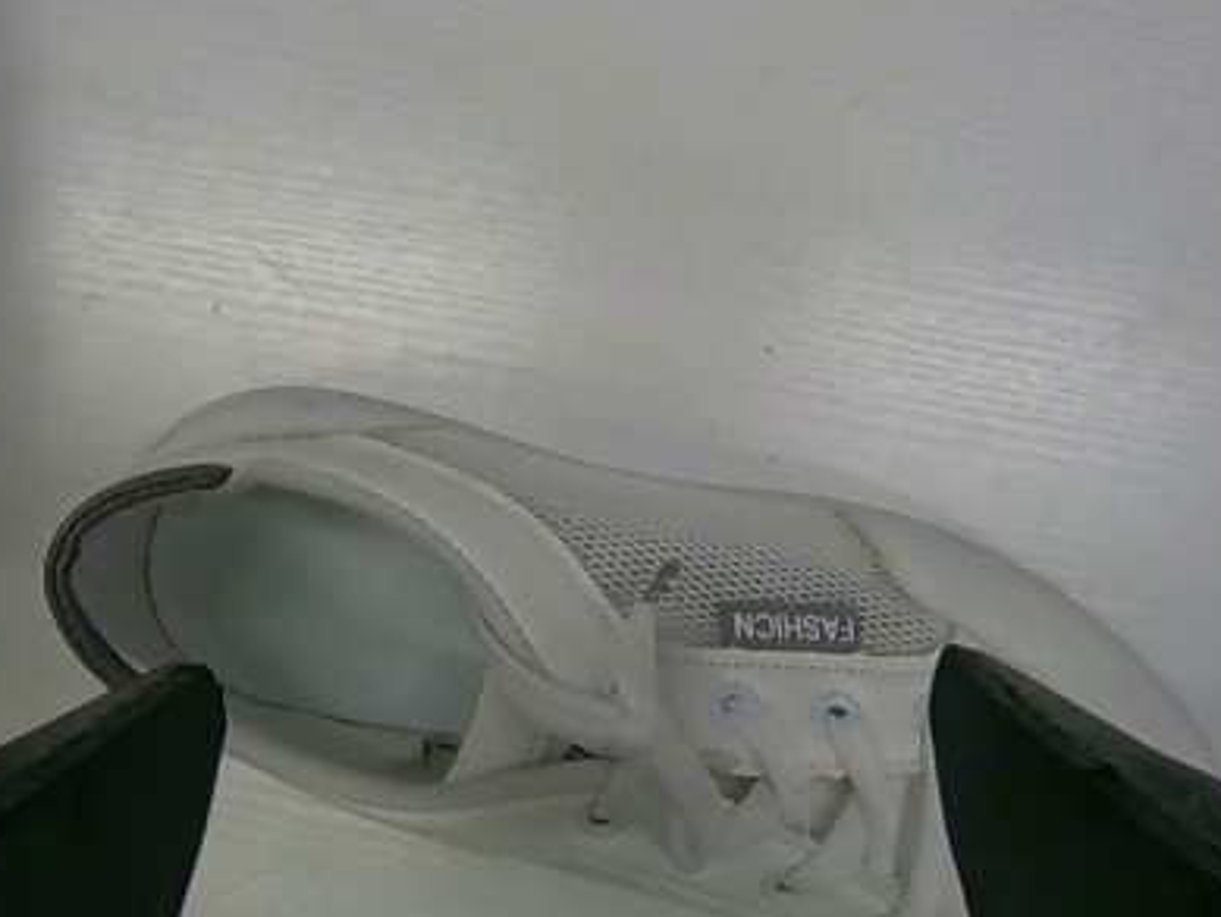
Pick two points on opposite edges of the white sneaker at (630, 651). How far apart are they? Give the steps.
True size ≈ 7.8 cm
Edge pixels: (572, 869), (676, 480)
Apparent size = √((676 − 572)² + (869 − 480)²) = 403 px
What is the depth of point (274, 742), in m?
0.215
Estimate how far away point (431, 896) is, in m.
0.287
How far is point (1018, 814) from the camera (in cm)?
11.9
